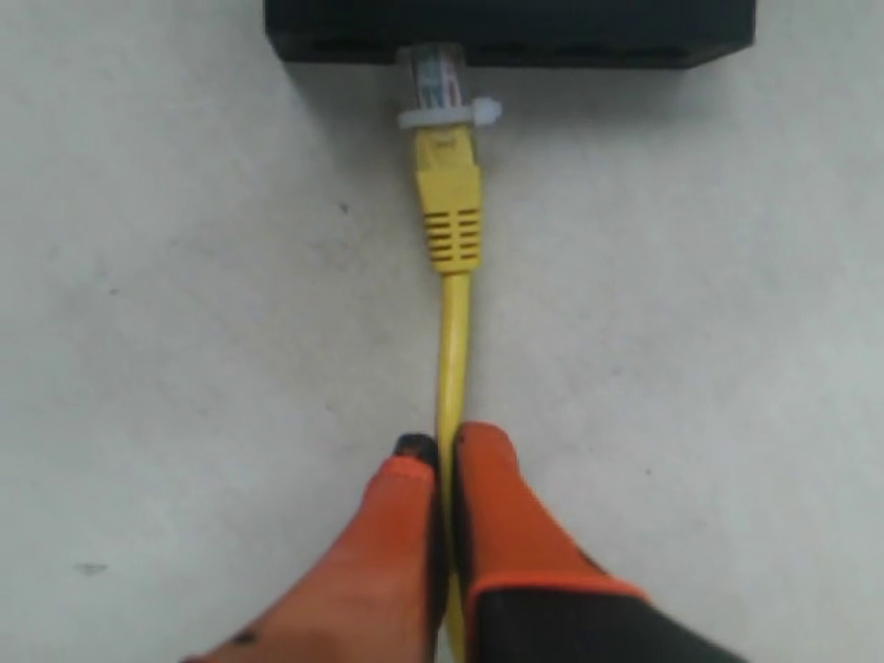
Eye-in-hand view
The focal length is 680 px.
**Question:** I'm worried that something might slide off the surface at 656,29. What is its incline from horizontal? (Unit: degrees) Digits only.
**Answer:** 10

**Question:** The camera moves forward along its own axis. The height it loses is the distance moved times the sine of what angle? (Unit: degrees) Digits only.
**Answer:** 77

